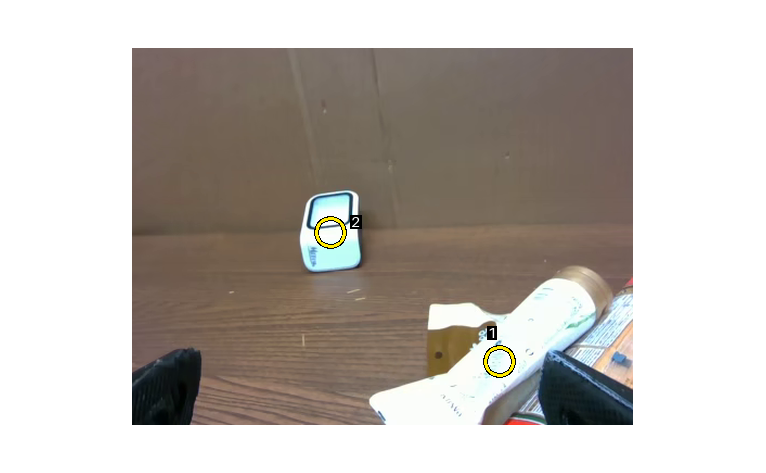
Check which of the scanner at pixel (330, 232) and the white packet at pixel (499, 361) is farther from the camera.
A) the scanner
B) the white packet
A
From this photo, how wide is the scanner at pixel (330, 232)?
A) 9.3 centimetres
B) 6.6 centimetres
A
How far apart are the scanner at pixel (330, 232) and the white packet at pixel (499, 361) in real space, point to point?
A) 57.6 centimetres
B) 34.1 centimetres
B
